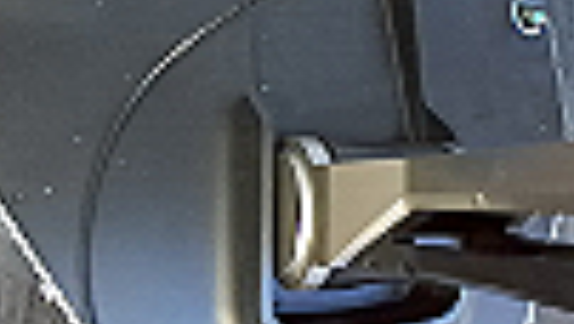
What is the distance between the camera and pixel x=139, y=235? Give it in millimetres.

435 mm.

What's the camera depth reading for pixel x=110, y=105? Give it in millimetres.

448 mm.

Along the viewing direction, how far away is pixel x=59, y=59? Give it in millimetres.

437 mm.

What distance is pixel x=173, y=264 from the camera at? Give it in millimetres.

440 mm.

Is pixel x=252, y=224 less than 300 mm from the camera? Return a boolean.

False

